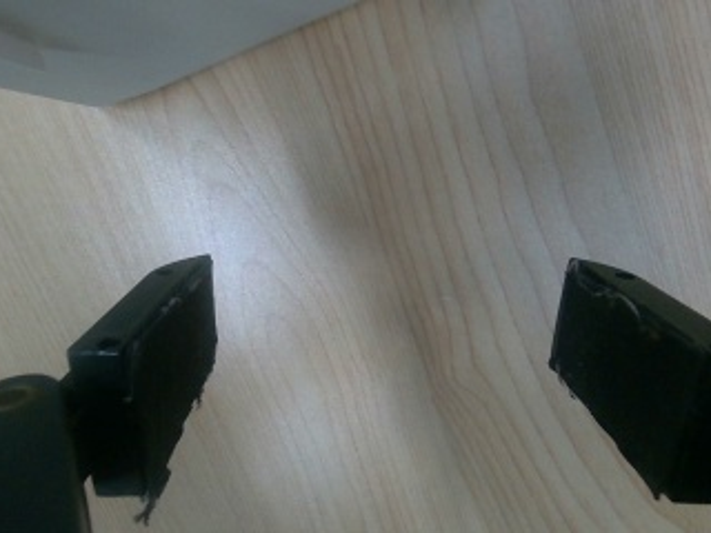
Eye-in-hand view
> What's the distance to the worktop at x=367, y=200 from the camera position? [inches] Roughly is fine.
about 7 inches
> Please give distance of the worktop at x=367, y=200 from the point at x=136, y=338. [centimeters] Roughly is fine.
about 11 centimeters
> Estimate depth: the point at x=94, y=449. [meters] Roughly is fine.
about 0.07 meters
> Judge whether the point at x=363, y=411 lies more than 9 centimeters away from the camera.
yes
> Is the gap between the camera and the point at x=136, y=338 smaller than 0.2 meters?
yes
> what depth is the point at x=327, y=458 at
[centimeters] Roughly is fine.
about 19 centimeters
